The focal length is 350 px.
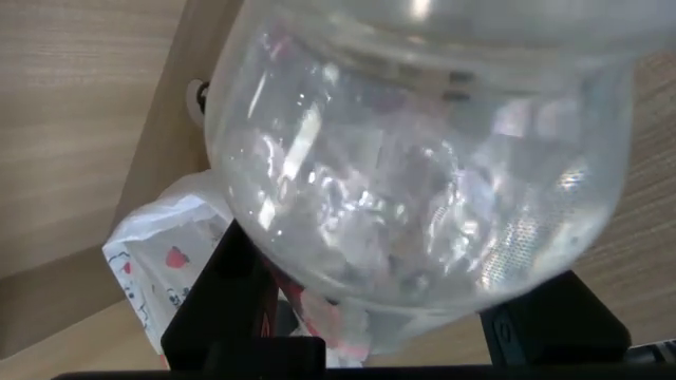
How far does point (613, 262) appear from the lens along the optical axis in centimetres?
21.5

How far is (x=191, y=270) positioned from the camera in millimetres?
454

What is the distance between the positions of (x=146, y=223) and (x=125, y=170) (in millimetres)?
242

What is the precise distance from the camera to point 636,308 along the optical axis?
0.21 meters

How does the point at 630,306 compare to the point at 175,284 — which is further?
the point at 175,284

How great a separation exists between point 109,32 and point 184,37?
0.08 metres

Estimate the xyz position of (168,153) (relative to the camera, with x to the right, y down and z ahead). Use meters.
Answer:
(-0.274, -0.057, 0.557)

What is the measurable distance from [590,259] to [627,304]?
0.03 m

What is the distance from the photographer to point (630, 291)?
0.21 m

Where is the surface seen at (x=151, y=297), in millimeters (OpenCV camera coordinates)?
(-221, 130, 408)

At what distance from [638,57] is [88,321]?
0.92 m

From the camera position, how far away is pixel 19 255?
2.026ft

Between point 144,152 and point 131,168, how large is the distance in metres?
0.05

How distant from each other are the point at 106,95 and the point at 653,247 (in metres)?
0.54

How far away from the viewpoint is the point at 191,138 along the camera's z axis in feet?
1.61

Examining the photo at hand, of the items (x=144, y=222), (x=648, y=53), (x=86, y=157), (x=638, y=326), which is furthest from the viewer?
(x=86, y=157)

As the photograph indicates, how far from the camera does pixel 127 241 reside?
1.332ft

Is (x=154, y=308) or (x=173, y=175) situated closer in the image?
(x=154, y=308)

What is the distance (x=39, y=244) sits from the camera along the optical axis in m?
0.62

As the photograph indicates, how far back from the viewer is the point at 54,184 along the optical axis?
0.51m

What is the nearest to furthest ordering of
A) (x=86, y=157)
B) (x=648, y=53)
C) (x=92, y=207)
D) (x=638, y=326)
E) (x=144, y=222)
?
(x=648, y=53), (x=638, y=326), (x=144, y=222), (x=86, y=157), (x=92, y=207)

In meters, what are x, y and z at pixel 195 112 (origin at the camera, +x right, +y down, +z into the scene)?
(-0.196, -0.106, 0.477)
